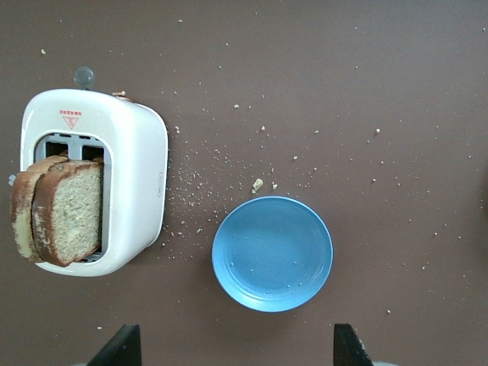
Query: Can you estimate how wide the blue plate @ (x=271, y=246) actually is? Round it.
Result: 20 cm
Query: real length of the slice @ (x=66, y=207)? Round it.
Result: 11 cm
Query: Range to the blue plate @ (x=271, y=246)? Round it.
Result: 56 cm
